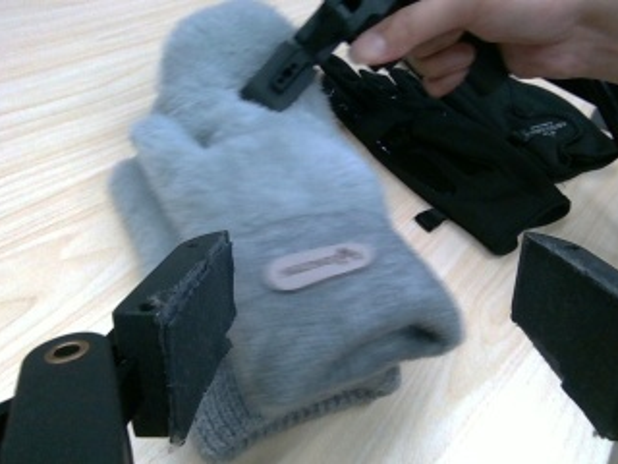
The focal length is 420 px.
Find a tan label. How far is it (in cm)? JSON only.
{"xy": [300, 269], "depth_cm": 15.6}
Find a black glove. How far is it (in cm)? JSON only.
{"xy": [530, 116], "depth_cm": 33.9}
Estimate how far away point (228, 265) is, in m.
0.097
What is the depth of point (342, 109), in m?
0.310
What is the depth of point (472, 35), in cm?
22.9
